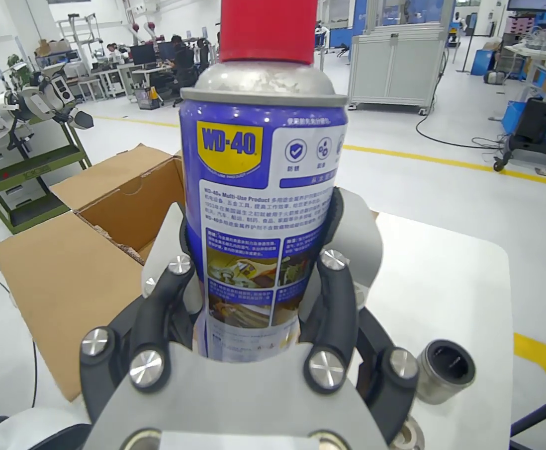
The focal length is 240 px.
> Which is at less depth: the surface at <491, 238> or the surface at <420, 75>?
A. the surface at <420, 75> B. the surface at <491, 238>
B
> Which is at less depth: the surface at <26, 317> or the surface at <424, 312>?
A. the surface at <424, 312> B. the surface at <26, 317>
B
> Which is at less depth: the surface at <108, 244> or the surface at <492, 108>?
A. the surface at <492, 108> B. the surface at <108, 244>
B
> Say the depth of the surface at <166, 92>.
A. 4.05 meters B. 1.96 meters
A
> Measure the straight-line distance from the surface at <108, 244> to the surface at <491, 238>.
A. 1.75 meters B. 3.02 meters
A
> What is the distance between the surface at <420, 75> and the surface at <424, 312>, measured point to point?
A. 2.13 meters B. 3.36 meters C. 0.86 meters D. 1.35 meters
B
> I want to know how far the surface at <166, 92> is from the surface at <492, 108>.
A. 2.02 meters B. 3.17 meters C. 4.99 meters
C
